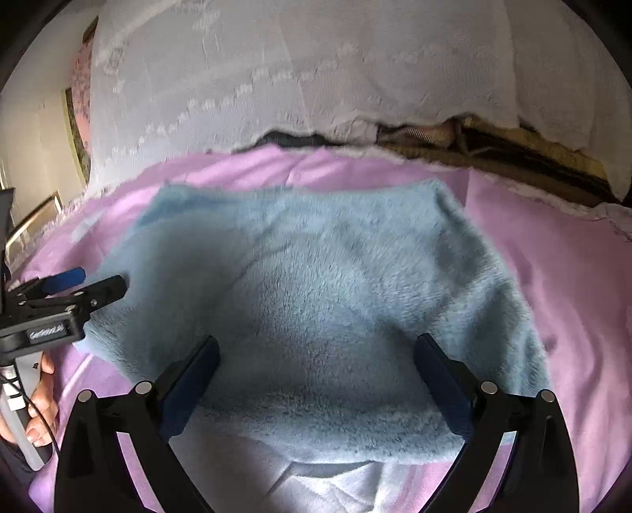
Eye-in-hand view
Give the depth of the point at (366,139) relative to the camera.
Around 0.465 meters
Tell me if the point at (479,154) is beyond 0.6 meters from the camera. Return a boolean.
False
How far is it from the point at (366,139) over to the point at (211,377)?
Around 0.518 meters
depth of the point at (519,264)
Around 0.168 meters
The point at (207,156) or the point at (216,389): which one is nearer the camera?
The point at (216,389)
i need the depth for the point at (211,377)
Around 0.100 meters
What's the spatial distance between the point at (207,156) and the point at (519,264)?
Around 0.594 meters
